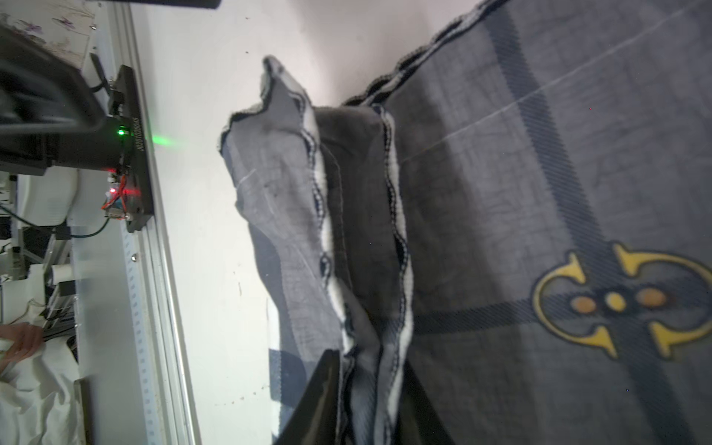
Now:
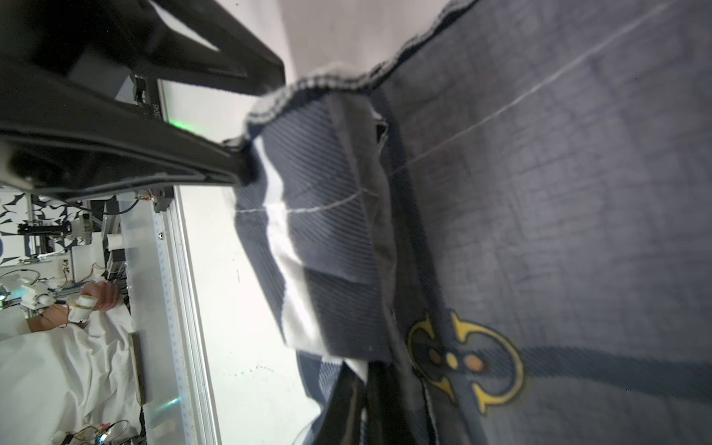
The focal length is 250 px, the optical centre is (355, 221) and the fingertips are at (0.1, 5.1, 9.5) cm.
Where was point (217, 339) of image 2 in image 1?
[208, 365]
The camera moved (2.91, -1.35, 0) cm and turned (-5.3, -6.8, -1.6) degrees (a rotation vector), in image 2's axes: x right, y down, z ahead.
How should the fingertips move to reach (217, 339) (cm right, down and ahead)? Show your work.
Same point in image 1: (208, 365)
Lens distortion: small
Without the rotation = (208, 365) rotated by (5.3, 6.8, 1.6) degrees = (248, 325)
Shift in x = 248 - 217 = 31 px
Pixels from centre = 248 - 355 = -107 px
Depth = (focal length · move right - pixels from centre · move ahead) / shift = (250 · 2.91 - (-107) · 0) / 31 = (727.5 - 0) / 31 = 727.5 / 31 = 23.5 cm
Right of the camera ≈ -13.0 cm
Down from the camera ≈ 10.3 cm
Offset = (right, down, depth) - fingertips = (-13.0, 10.3, 23.5) - (0.1, 5.1, 9.5) = (-13.1, 5.2, 14.0) cm
Between the fingers? no
